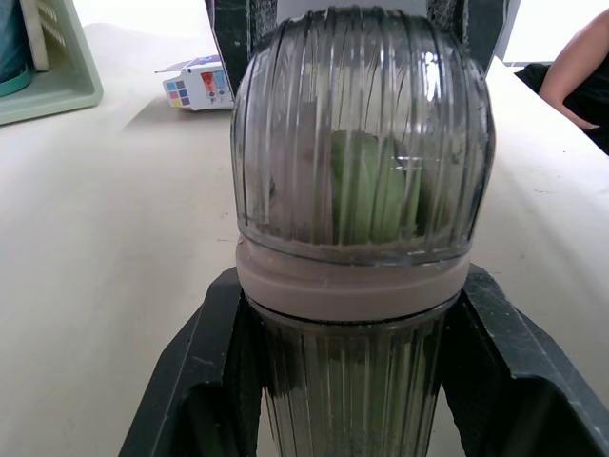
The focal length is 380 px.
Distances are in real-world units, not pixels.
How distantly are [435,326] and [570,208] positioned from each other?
0.203m

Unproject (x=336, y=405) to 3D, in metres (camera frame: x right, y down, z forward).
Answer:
(0.006, 0.032, 0.068)

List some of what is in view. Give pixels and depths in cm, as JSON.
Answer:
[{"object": "soap pack", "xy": [194, 83], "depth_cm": 29.7}]

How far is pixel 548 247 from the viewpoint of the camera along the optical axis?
0.625 feet

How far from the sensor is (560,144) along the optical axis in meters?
0.278

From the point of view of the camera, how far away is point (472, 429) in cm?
6.3

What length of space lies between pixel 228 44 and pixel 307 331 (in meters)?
0.053

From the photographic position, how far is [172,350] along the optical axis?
0.061 metres

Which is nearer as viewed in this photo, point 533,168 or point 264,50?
point 264,50

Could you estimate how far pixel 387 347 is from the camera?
0.202ft

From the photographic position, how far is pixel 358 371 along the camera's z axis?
64 millimetres

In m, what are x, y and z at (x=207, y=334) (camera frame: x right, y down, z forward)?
(-0.016, 0.017, 0.062)

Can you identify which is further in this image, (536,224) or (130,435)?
(536,224)

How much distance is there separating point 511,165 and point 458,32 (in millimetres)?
222

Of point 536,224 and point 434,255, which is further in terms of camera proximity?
point 536,224

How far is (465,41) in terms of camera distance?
2.54 inches

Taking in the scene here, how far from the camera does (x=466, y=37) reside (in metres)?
0.064

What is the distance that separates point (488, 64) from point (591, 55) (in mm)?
1095
